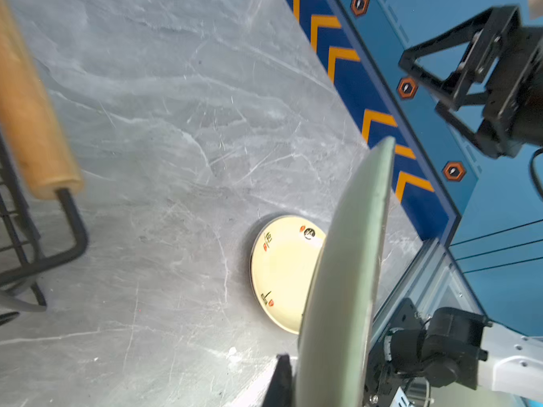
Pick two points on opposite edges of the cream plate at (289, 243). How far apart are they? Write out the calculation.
Real span ≈ 13.9 cm
Edges: (268, 316), (296, 216)
Span in pixels = √((296 − 268)² + (316 − 216)²) = 104 px
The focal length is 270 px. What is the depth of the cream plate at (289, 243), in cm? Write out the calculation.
Distance from the camera = focal length × real span / span in pixels = 270 × 13.9 / 104 = 36.1 cm
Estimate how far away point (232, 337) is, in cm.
31.8
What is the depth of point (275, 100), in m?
0.484
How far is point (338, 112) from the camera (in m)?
0.587
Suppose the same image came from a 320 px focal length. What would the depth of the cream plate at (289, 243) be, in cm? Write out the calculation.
Distance from the camera = focal length × real span / span in pixels = 320 × 13.9 / 104 = 42.8 cm
